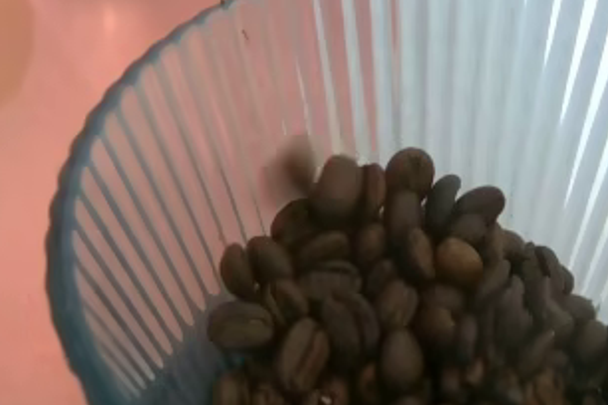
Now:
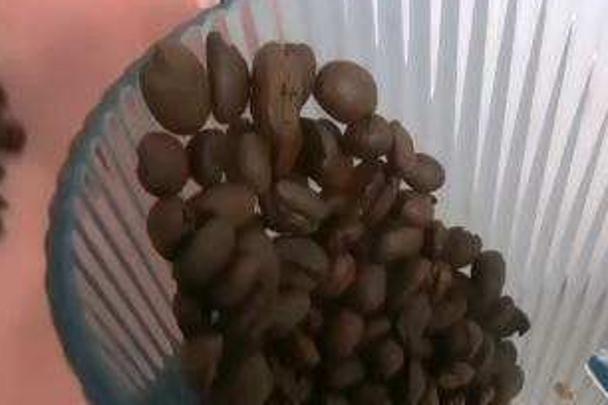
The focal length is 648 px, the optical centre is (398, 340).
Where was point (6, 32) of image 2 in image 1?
out of view
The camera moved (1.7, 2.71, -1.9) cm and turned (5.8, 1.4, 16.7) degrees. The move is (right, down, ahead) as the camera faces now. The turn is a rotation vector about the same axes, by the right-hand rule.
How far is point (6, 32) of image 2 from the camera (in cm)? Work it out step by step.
In image 1: out of view, so can't triangulate
Estimated depth ≈ 17.1 cm
